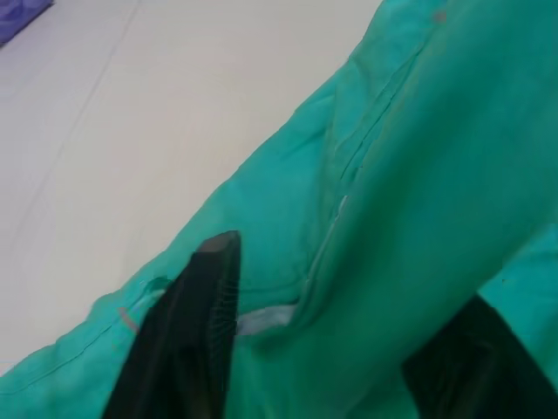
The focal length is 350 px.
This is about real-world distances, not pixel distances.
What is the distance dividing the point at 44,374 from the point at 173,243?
3.07 inches

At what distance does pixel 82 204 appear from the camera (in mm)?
212

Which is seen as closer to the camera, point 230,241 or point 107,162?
point 230,241

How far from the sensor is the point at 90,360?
147 mm

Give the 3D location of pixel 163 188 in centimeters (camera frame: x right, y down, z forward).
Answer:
(-6.7, -1.3, 19.8)

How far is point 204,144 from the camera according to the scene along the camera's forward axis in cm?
20.8

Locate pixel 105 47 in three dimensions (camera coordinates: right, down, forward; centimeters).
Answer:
(-16.8, -15.7, 32.7)

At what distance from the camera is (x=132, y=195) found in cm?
20.4

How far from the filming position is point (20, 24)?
403mm

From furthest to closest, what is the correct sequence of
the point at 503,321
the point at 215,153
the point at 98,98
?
the point at 98,98 → the point at 215,153 → the point at 503,321

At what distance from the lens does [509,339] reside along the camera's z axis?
65 mm

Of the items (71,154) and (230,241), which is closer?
(230,241)

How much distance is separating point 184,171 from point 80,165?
0.09 m

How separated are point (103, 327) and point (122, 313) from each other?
11 mm

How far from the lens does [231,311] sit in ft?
0.26

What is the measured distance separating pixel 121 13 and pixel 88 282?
1.051 feet

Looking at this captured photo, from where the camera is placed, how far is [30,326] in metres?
0.16

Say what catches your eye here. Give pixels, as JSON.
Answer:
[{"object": "pale desk", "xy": [131, 131]}, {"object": "green shorts", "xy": [411, 200]}]
